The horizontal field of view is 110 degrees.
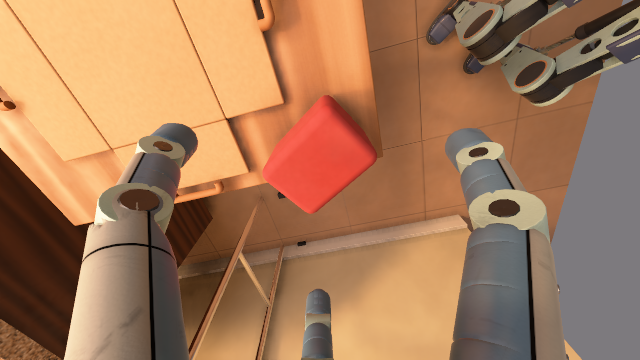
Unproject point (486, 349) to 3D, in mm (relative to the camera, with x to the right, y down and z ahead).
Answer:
(32, 32, 43)

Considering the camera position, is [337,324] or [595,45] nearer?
[595,45]

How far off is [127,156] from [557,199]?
1762 millimetres

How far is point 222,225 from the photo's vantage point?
1307mm

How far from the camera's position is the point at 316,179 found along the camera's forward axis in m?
0.178

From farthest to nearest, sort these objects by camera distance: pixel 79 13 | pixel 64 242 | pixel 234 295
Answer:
pixel 234 295 → pixel 64 242 → pixel 79 13

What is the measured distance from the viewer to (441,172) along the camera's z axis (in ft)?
3.724

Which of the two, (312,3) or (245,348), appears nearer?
(312,3)

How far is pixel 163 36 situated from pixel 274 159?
141 millimetres

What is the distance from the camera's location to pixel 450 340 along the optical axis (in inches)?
30.64

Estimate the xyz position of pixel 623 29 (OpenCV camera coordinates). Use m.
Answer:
(0.620, -0.307, 0.461)

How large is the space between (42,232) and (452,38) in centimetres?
139.8

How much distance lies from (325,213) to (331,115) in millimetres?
1129

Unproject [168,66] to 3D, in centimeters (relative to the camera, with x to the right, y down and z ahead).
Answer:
(-13.3, -10.0, 19.8)

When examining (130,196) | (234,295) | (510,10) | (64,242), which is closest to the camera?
(130,196)

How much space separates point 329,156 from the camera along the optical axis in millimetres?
169

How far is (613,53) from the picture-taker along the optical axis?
464 mm

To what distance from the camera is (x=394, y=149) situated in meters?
1.081

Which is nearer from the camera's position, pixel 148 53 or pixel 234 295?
pixel 148 53

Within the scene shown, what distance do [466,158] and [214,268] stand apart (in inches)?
60.89

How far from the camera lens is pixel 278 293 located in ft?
3.668

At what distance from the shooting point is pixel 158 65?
0.650 feet

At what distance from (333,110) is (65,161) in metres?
0.298
